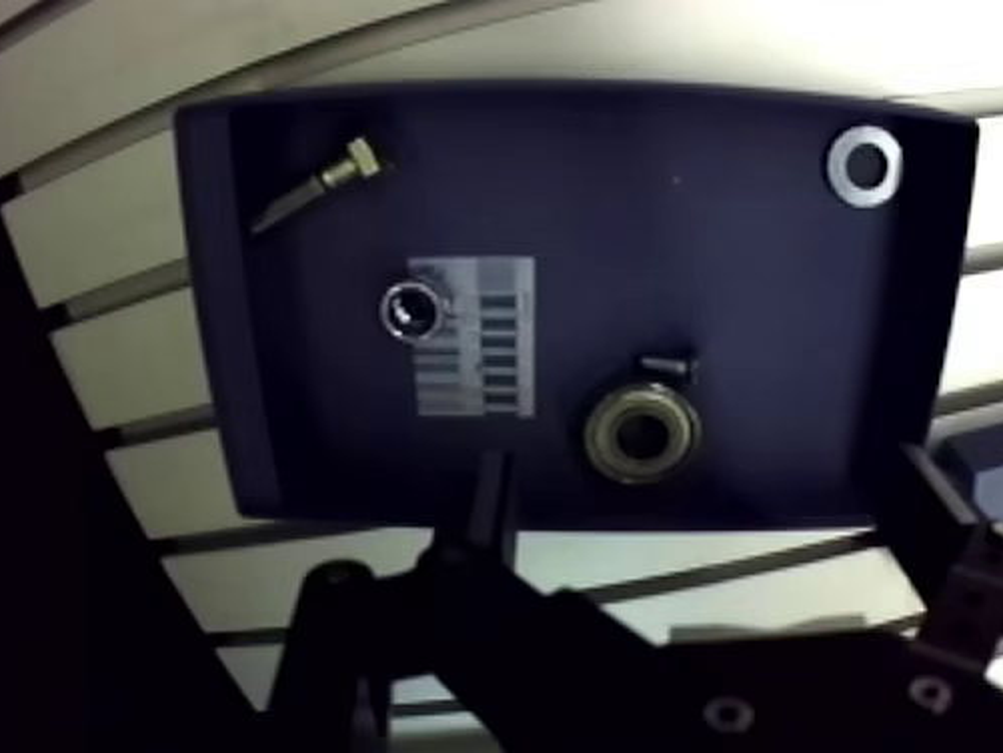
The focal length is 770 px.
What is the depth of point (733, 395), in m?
0.231
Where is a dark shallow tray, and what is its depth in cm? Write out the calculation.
Location: (647, 185)
Endpoints: (571, 528), (577, 85)
Apparent span = sqrt((577 - 571)^2 + (528 - 85)^2) = 443 px
Physical span ≈ 12.8 cm
Distance from the camera = focal length * physical span / apparent span = 770 * 12.8 / 443 = 22.2 cm
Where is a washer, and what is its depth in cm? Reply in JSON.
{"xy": [857, 137], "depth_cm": 19.4}
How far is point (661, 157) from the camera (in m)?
0.202
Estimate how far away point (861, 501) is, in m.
0.231
